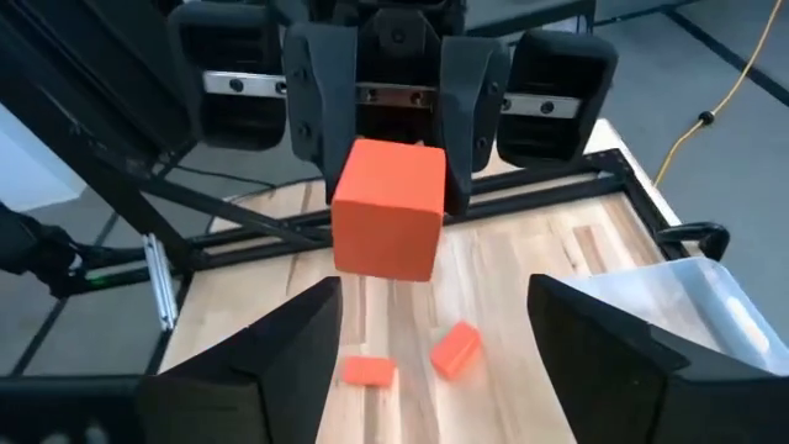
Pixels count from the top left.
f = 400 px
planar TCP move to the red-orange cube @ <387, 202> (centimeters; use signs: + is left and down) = [1.4, -2.3]
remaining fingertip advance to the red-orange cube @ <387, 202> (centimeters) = 0.7
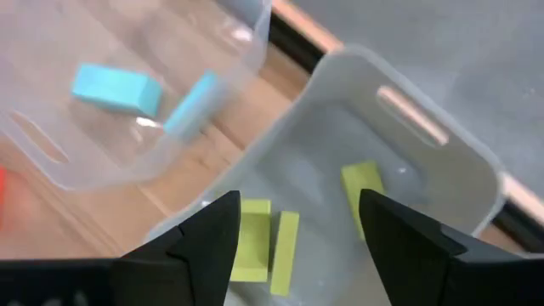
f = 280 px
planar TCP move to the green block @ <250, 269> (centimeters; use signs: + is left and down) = [3.1, 10.3]
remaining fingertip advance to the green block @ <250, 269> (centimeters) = 7.2
